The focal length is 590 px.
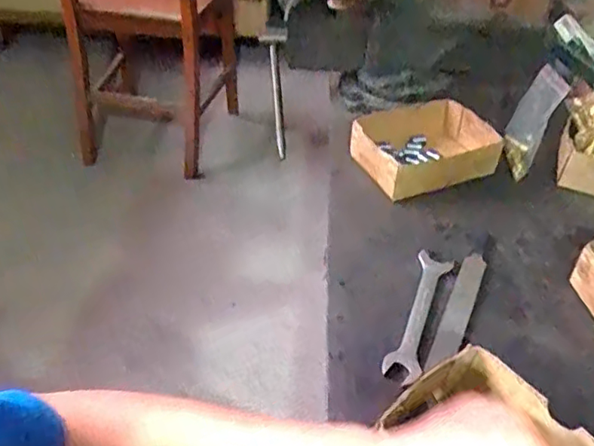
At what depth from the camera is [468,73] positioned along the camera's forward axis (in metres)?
0.885

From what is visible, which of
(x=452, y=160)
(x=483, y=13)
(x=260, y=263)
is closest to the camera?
(x=452, y=160)

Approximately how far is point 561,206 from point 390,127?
23.9 cm

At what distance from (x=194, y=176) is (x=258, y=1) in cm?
82.9

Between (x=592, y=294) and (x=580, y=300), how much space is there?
0.074 ft

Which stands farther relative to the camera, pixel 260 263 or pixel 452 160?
pixel 260 263

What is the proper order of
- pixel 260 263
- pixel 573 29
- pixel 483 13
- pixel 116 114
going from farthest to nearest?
pixel 116 114, pixel 260 263, pixel 573 29, pixel 483 13

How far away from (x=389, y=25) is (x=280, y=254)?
834mm

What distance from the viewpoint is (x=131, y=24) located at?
1525 millimetres

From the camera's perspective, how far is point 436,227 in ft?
2.263

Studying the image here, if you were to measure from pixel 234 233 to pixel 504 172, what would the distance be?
1109 millimetres

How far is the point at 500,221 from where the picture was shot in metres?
0.724

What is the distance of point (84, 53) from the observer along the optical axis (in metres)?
2.068

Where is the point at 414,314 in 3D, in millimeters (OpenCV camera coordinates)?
(116, 90, 581)

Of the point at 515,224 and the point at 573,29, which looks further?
the point at 573,29

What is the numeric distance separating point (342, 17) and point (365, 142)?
24.5 cm

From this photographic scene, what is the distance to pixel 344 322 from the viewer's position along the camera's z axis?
0.593 metres

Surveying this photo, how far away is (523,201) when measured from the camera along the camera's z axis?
0.755 m

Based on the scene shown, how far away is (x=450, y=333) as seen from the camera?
0.569 meters

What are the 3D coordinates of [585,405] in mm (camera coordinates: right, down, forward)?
(262, 166, 537)

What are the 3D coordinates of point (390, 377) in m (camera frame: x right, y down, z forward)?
(0.084, 0.139, 0.531)

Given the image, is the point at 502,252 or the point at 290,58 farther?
the point at 290,58

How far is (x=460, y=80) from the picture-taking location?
888 millimetres
